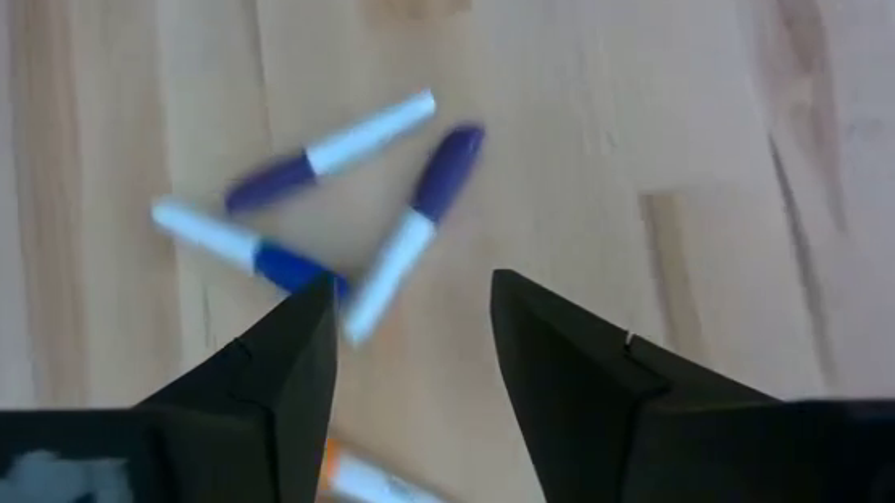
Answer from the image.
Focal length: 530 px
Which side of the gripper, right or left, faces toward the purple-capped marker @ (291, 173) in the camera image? Left
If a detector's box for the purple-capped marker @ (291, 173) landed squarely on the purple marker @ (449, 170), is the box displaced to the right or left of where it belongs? Right
